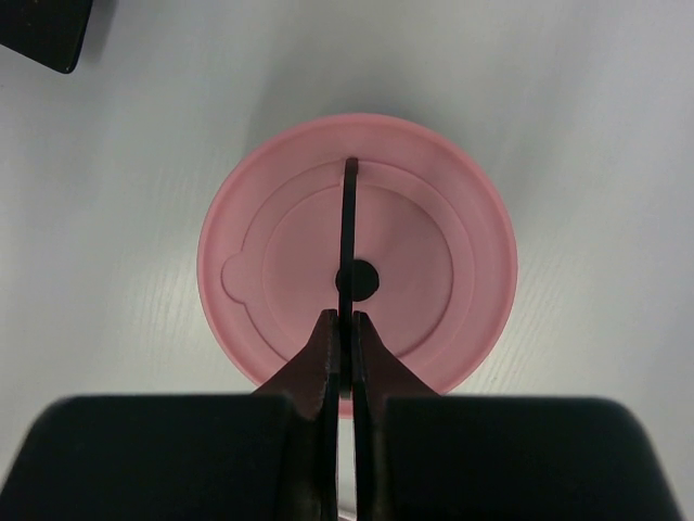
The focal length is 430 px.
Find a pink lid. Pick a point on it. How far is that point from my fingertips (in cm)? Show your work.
Where the fingertips would meet: pixel (346, 320), depth ≈ 14.9 cm
Pink lid: pixel (435, 233), depth ≈ 15.5 cm
Ahead = object depth - fingertip depth = 15.5 - 14.9 = 0.6 cm
Right of the fingertips ≈ 3.2 cm
Down from the fingertips ≈ -3.1 cm
Distance = √(ahead² + right² + down²) = √(0.6² + 3.2² + (-3.1)²) = 4.5 cm
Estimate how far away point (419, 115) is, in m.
0.214
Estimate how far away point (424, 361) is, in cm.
17.1
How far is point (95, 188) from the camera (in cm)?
22.6
